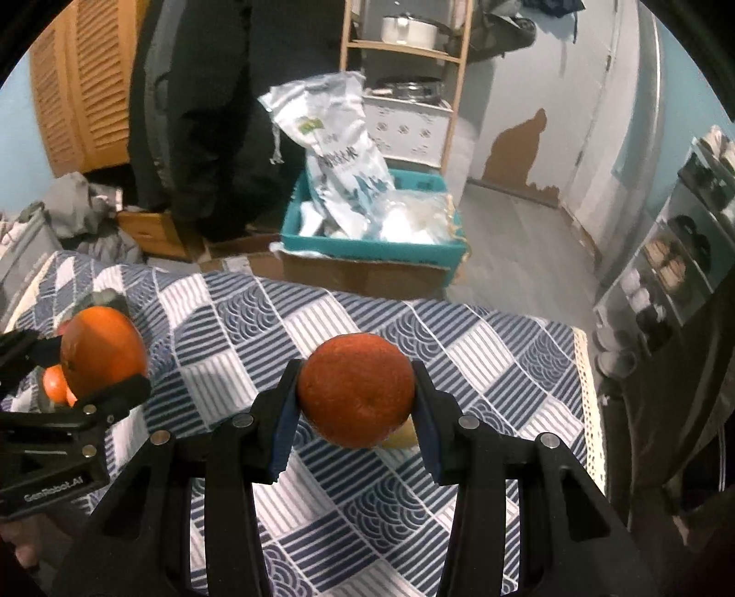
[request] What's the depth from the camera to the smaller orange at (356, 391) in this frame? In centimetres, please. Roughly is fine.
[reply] approx. 9 centimetres
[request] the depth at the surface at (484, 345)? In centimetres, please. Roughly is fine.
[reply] approx. 34 centimetres
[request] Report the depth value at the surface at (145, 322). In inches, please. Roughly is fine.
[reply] approx. 13 inches
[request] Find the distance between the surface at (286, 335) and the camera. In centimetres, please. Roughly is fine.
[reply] approx. 34 centimetres
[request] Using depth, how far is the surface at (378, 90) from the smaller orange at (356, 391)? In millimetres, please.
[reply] approx. 793 millimetres
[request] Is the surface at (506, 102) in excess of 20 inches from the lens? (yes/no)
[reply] yes
